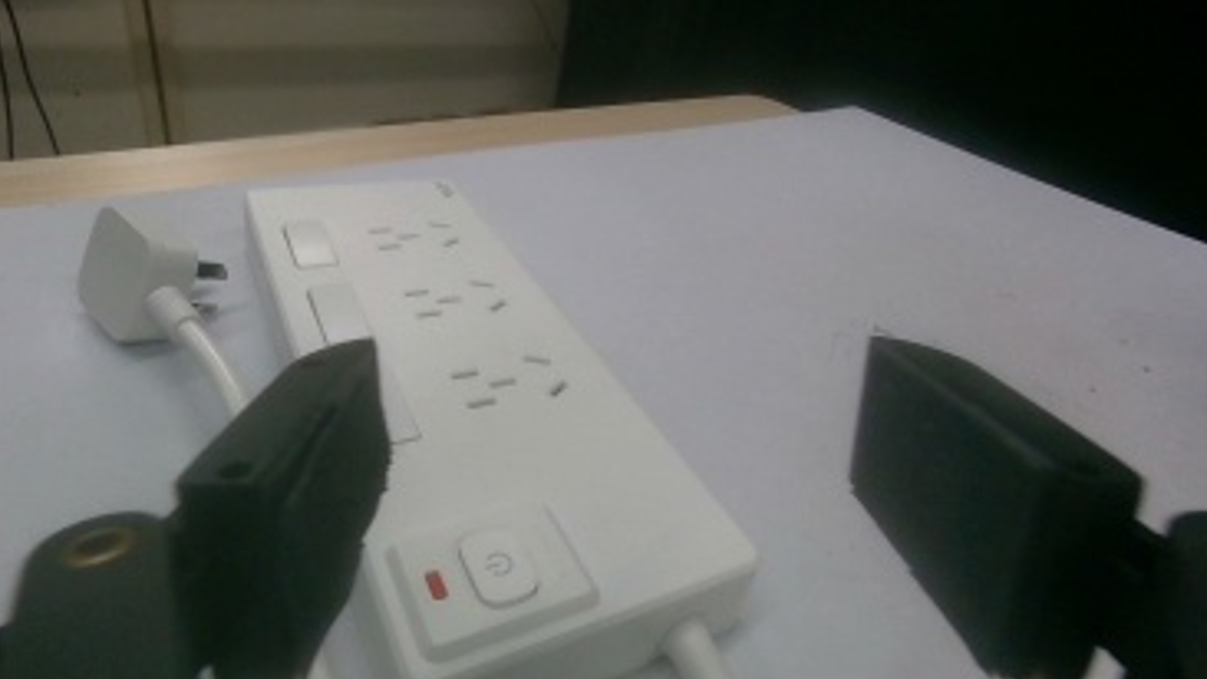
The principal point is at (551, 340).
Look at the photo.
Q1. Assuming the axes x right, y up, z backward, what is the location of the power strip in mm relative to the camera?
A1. (0, -45, -161)

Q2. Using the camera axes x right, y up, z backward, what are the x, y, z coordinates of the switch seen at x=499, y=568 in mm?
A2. (-11, -48, -151)

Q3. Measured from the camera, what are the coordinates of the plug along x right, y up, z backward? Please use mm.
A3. (-125, 26, -217)

